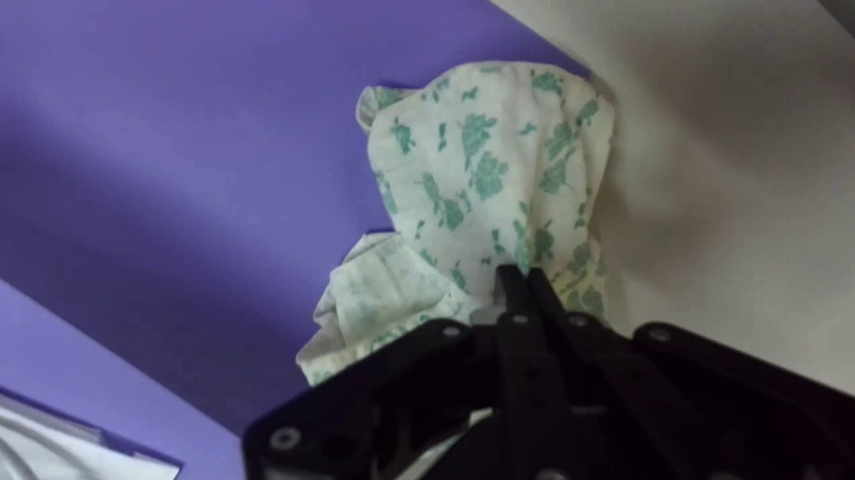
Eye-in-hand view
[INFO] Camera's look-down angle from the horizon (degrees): 71
